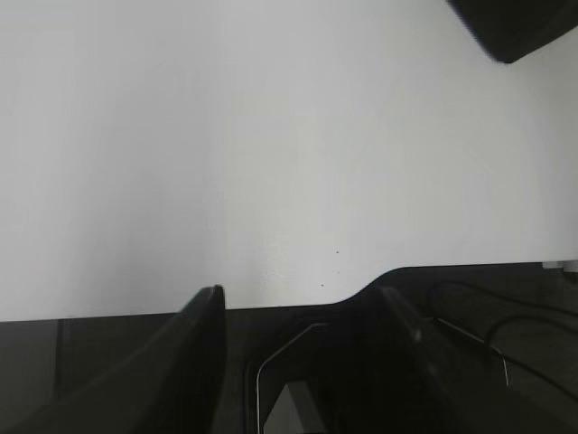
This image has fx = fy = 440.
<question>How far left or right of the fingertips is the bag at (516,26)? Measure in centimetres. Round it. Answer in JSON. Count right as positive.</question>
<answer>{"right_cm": 16}</answer>
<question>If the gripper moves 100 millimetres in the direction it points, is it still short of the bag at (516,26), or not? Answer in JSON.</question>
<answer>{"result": true}</answer>
